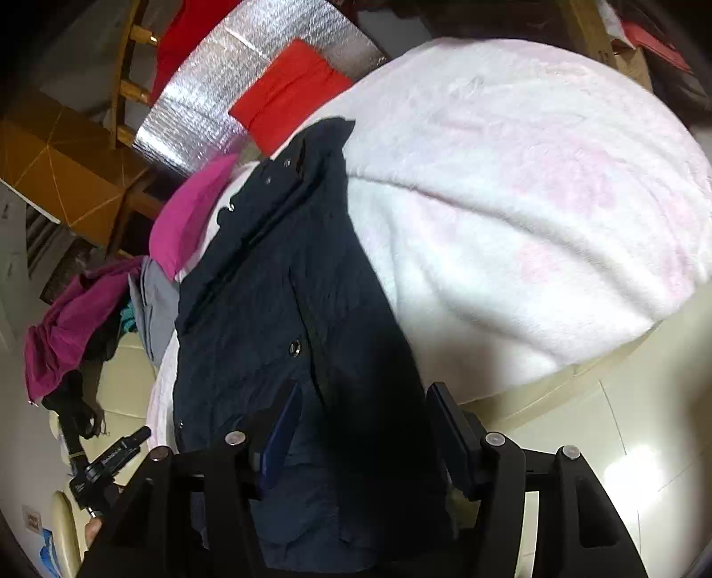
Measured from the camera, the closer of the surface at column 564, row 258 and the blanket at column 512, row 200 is the surface at column 564, row 258.
